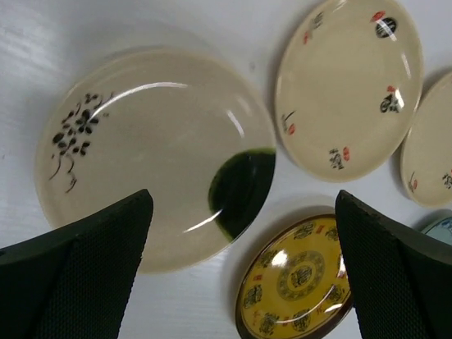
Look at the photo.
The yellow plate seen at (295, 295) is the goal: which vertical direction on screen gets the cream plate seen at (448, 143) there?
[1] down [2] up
1

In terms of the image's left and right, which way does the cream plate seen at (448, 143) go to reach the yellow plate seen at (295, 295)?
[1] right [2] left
2

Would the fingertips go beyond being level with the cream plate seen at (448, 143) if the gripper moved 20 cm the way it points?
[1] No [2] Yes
2

